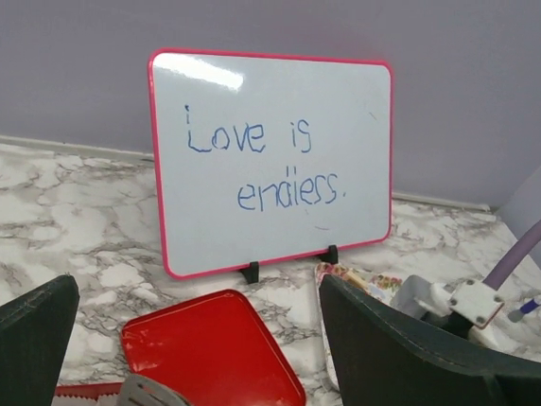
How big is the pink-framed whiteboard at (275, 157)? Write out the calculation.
Actual size ≈ 29.6 cm
Edge pixels: (268, 55), (283, 260)
Size in the image = √((283 − 268)² + (260 − 55)²) = 206 px
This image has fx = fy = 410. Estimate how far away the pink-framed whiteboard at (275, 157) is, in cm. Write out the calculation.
Distance = focal length × actual size / size in the image = 410 × 29.6 / 206 = 58.9 cm
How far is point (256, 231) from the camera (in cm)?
60.0
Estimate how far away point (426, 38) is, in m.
0.654
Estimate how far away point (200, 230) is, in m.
0.562
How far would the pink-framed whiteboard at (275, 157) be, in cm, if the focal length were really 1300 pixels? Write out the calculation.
Distance = focal length × actual size / size in the image = 1300 × 29.6 / 206 = 186.8 cm
